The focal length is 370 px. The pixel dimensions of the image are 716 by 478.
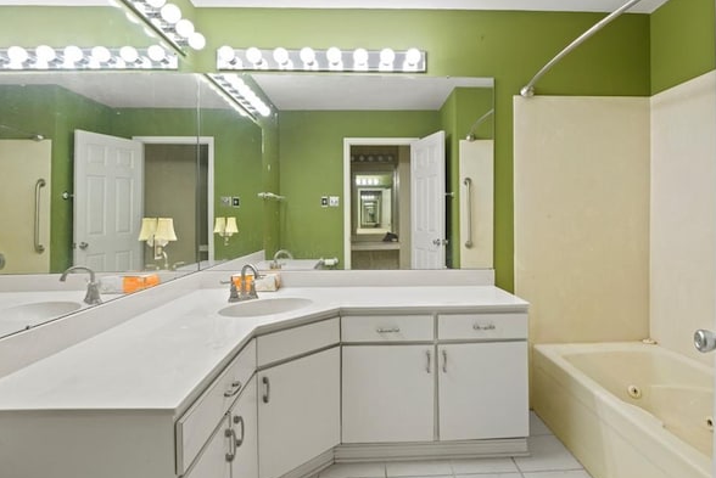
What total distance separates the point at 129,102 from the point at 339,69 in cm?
115

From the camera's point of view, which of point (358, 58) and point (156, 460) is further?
point (358, 58)

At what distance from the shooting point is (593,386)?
1.69m

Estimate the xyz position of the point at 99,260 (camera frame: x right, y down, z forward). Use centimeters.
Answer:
(-92, 8, 135)

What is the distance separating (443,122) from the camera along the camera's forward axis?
2227 mm

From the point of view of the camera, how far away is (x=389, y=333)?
1.74m

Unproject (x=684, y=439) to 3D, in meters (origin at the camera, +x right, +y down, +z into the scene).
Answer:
(1.59, 0.98, 1.75)

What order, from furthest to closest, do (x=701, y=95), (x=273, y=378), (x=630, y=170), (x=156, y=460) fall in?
(x=630, y=170) > (x=701, y=95) > (x=273, y=378) > (x=156, y=460)

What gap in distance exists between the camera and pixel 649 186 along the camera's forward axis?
2.24 meters

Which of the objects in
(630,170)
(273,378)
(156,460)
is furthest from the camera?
(630,170)

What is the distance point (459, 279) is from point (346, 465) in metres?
1.17

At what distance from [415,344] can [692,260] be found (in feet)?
5.32

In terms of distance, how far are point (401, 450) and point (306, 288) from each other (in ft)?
3.23

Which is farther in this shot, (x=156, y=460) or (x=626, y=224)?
(x=626, y=224)

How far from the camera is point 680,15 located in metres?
2.05

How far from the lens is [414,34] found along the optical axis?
2.22 m

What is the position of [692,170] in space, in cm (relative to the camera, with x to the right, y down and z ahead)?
(183, -37, 196)

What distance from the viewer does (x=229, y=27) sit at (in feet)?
7.29

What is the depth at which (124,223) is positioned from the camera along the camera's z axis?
1.47m

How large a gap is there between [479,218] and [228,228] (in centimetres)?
152

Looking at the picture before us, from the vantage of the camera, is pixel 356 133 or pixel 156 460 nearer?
pixel 156 460

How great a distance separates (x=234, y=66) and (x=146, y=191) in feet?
3.39

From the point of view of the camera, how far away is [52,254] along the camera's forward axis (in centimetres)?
113
